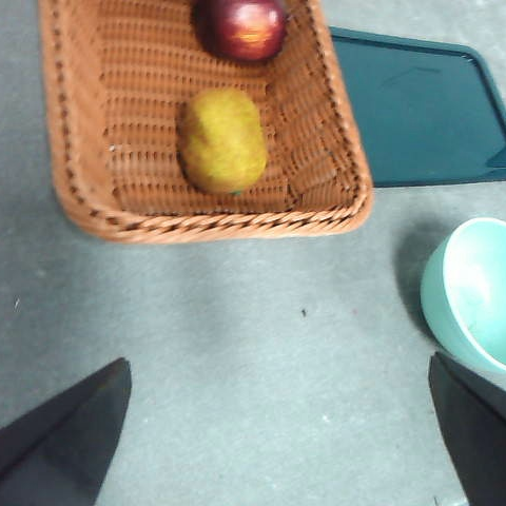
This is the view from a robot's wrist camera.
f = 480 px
Q: Based on the photo, which is closer to the gripper's fingertips: the basket at (124, 60) or the yellowish-brown fruit at (224, 150)?
A: the yellowish-brown fruit
Q: Which horizontal direction does the dark red apple take toward the basket at (124, 60) in this image, right or left?
A: left
Q: Hey, if I want the gripper to line up with the dark red apple, should it head down or up in the picture?
A: up
